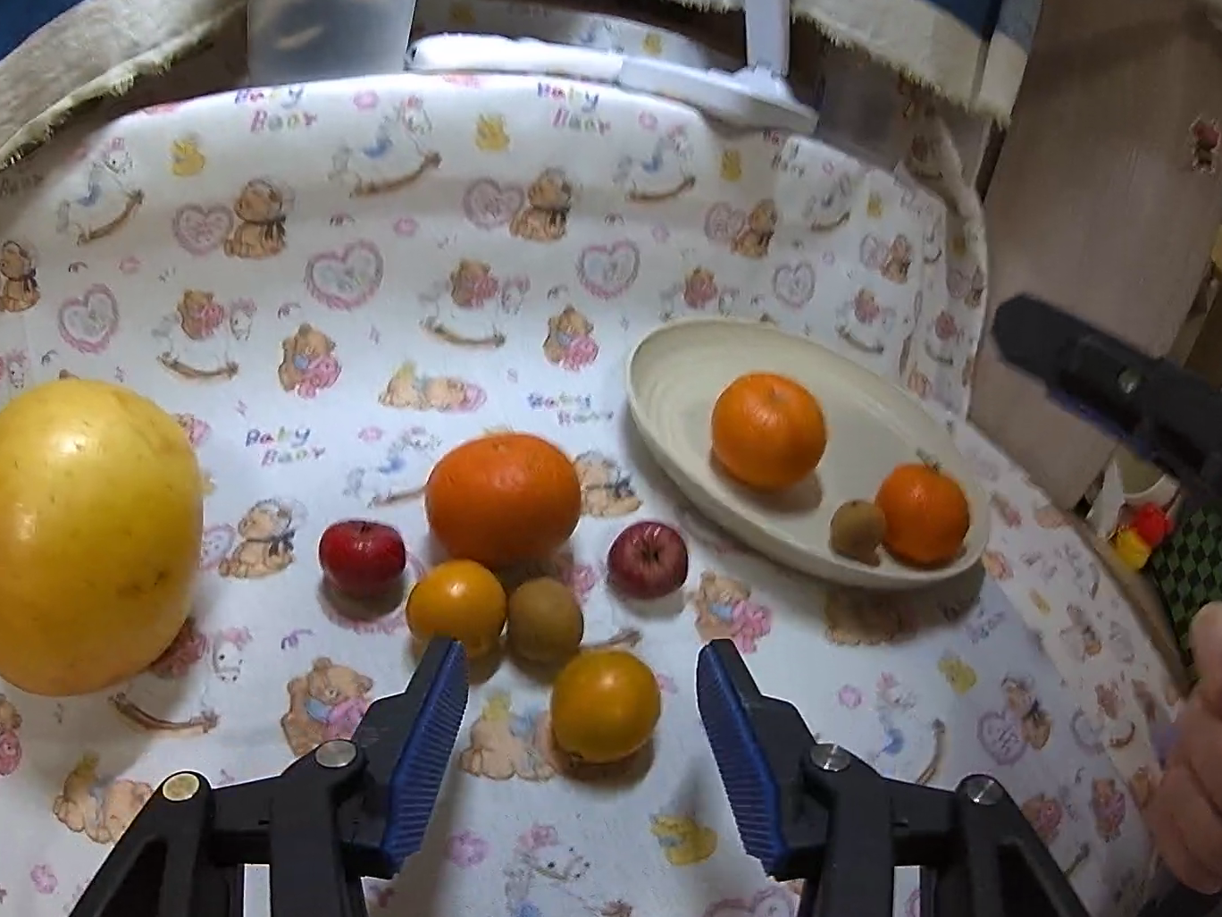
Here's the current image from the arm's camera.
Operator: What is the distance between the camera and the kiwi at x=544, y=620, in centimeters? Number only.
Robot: 14.8
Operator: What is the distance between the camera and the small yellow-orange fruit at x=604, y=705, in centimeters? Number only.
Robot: 12.8
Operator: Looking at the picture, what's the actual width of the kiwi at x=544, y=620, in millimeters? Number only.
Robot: 21
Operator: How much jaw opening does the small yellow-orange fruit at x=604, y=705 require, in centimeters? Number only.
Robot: 2.8
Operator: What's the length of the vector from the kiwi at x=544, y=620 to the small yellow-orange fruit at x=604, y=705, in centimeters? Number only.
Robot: 3.1
